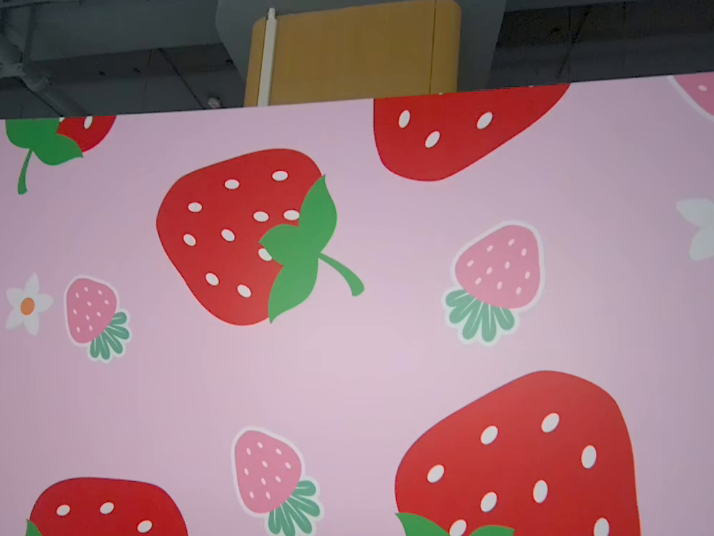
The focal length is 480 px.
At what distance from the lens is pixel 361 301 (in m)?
0.433

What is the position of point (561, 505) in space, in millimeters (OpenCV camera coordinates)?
(148, 168, 379)

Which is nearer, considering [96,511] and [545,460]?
[545,460]

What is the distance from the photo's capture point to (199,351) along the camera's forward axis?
439 mm

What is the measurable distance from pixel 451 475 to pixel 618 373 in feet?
0.467

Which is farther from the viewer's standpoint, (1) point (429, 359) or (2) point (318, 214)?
(2) point (318, 214)

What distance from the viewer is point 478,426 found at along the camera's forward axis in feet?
1.306

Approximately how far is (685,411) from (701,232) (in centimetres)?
12.5

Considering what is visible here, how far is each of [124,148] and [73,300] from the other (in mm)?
166

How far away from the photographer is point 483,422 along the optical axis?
0.398 m

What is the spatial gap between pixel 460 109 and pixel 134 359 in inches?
14.86

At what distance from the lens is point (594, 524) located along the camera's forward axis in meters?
0.375

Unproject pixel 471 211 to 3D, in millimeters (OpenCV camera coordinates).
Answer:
(92, -43, 440)

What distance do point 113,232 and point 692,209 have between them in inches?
20.08

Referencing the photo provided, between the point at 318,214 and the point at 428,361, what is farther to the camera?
the point at 318,214

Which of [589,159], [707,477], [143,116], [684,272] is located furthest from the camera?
[143,116]

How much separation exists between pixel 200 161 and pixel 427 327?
275 mm

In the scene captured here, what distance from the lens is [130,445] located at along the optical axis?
425 mm

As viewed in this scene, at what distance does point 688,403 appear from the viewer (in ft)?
1.271

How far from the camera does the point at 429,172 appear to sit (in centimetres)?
45.2

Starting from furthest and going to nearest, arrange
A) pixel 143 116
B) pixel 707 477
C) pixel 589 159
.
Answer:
pixel 143 116 > pixel 589 159 > pixel 707 477

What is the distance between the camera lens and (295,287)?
0.443 meters

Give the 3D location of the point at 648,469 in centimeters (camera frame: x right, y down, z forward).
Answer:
(20.4, 13.8, 38.0)
